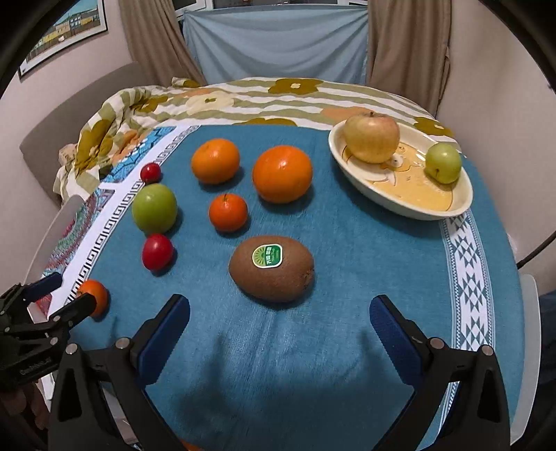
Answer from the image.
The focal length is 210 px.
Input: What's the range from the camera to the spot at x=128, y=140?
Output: 29.8 in
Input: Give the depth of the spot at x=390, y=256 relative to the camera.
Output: 7.0 in
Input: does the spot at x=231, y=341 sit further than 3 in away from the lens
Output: yes
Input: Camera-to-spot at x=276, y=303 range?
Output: 6.3 in
